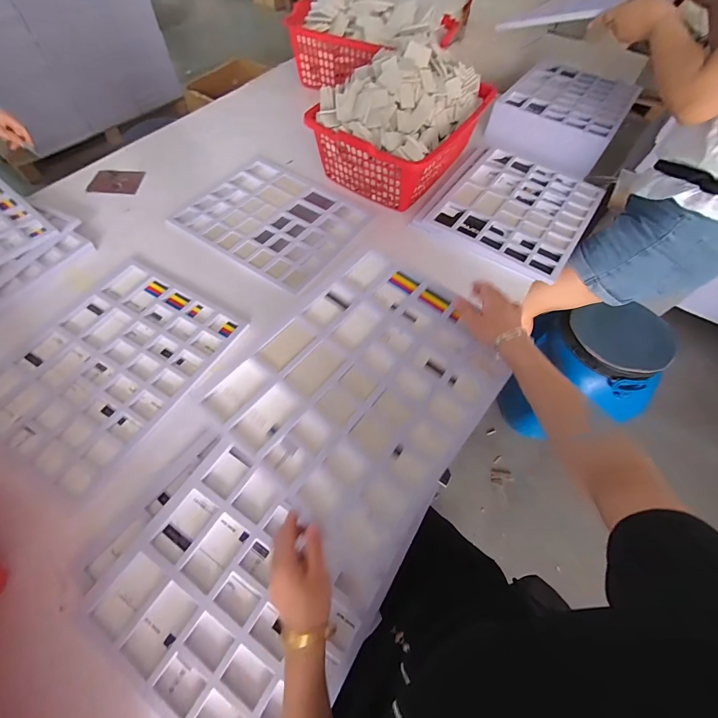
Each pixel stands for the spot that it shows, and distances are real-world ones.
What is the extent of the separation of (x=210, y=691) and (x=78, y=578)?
0.252 metres

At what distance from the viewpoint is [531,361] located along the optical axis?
0.440m

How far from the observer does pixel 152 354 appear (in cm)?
67.1

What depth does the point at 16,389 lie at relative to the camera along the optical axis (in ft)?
2.059

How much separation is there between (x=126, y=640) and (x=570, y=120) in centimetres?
148.2

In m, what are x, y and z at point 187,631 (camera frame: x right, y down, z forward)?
(-0.230, 0.365, 0.449)

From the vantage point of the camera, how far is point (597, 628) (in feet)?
1.581

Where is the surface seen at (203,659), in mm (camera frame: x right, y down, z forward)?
(-203, 391, 436)

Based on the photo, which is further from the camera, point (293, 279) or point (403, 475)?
point (293, 279)

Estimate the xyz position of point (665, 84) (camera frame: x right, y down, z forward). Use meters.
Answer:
(0.609, -0.546, 0.666)

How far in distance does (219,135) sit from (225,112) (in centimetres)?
11.1

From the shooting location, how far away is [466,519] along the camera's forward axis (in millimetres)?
1219

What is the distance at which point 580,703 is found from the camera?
0.476 meters

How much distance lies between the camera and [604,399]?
0.990m

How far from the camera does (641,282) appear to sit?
808mm

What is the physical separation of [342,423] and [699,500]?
1792 millimetres

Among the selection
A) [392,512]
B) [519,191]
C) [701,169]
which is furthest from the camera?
[519,191]

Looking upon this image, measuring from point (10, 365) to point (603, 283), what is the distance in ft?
4.284

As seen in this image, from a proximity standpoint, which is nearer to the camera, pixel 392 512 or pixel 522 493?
pixel 392 512

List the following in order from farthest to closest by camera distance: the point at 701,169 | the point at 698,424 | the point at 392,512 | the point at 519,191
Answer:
the point at 698,424, the point at 519,191, the point at 701,169, the point at 392,512

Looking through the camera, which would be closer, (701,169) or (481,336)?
(481,336)

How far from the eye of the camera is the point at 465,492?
124.1 centimetres

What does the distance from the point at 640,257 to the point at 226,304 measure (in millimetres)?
956
